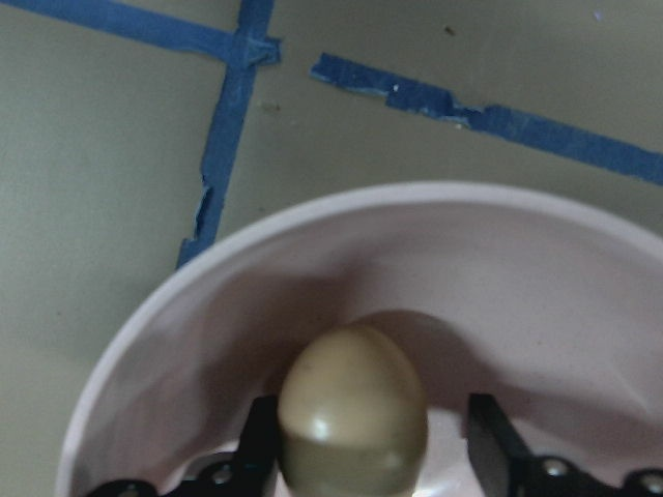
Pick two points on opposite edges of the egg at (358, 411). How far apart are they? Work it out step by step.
True span ≈ 4.0 cm
Opposite edges: (278, 411), (426, 411)
Apparent span = 426 - 278 = 148 px
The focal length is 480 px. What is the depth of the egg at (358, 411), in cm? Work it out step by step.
Depth = focal length × true span / apparent span = 480 × 4.0 / 148 = 13.0 cm
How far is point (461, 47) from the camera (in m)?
0.15
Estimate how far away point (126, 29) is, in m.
0.15
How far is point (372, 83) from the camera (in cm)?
14.8
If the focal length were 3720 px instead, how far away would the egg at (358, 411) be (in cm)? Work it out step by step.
Depth = focal length × true span / apparent span = 3720 × 4.0 / 148 = 100.5 cm
